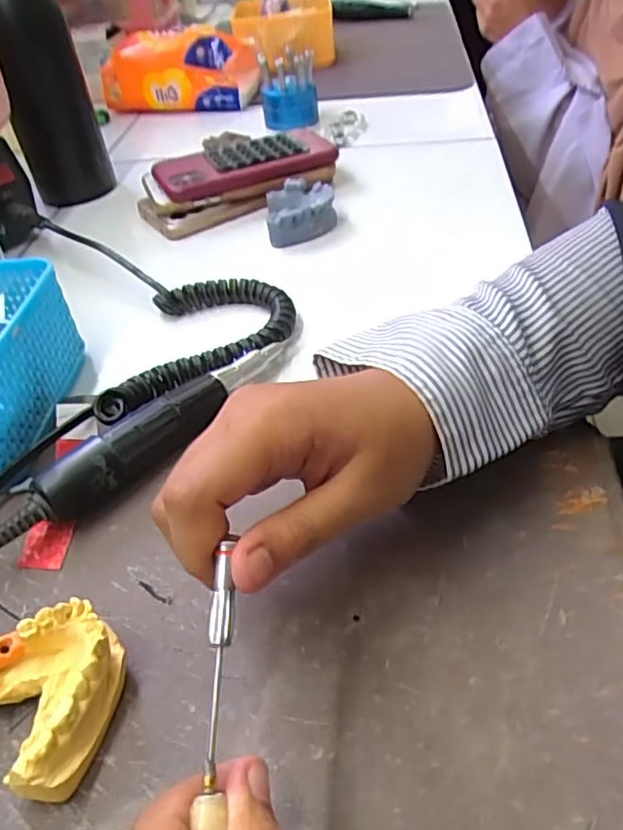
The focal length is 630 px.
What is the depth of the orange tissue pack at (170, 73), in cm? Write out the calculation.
Opposite edges: (100, 72), (260, 69)
Physical size across the line of sight ≈ 19.2 cm
Size in the image = √((260 − 100)² + (72 − 69)²) = 160 px
Depth = focal length × physical size / size in the image = 630 × 19.2 / 160 = 75.6 cm
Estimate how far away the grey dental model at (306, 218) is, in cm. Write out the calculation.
Opposite edges: (267, 216), (337, 216)
Physical size across the line of sight ≈ 5.6 cm
Size in the image = 337 − 267 = 70 px
Depth = focal length × physical size / size in the image = 630 × 5.6 / 70 = 50.4 cm
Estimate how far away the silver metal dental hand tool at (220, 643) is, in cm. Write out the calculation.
Opposite edges: (228, 536), (207, 788)
Physical size across the line of sight ≈ 7.1 cm
Size in the image = √((228 − 207)² + (788 − 536)²) = 253 px
Depth = focal length × physical size / size in the image = 630 × 7.1 / 253 = 17.7 cm
